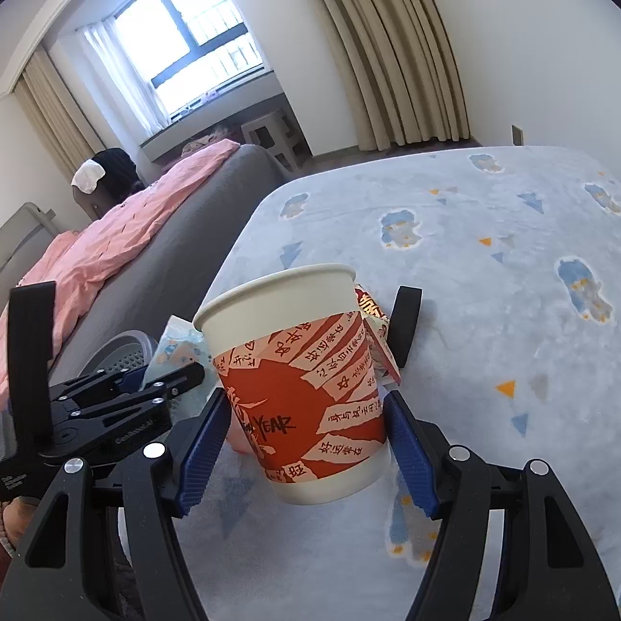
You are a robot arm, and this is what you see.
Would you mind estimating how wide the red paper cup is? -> Roughly 2.1in.
